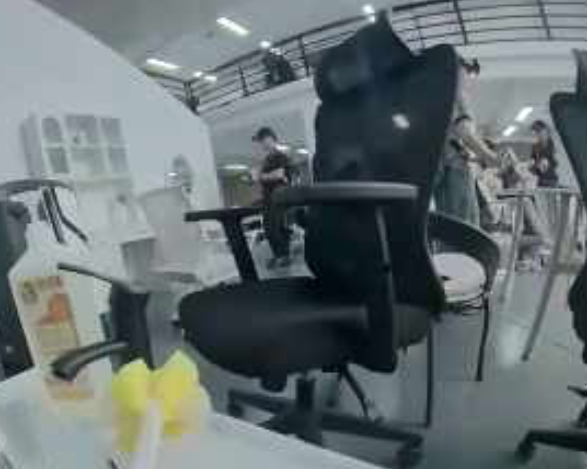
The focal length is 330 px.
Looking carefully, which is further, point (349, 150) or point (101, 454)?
point (349, 150)

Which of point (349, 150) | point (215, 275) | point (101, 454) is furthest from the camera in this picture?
point (215, 275)

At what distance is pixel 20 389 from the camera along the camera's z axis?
0.389m

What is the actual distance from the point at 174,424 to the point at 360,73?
987mm

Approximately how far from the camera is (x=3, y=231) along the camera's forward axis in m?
1.118

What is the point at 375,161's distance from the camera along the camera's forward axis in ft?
2.951

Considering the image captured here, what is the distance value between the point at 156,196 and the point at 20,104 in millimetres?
1783

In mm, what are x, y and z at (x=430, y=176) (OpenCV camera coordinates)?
(290, -127, 769)

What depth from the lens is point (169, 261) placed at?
1.887m

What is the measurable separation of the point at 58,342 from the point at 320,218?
0.820 m

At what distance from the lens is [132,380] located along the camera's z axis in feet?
0.390

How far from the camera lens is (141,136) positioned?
11.508ft

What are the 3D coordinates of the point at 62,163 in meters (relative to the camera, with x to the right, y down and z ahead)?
(-1.900, -0.754, 2.493)

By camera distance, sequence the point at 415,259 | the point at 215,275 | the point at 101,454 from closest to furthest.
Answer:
the point at 101,454, the point at 415,259, the point at 215,275

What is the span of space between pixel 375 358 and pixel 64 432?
0.536 metres

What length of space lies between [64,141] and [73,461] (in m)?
3.024

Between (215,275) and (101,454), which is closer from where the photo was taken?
(101,454)

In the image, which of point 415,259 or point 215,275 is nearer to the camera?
point 415,259

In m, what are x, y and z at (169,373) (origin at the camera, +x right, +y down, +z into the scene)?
(-0.051, 0.059, 0.128)

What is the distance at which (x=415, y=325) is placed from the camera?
2.277ft

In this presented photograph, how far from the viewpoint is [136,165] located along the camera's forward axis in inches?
132.88

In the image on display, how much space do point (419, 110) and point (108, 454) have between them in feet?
2.881

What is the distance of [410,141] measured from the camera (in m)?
0.816
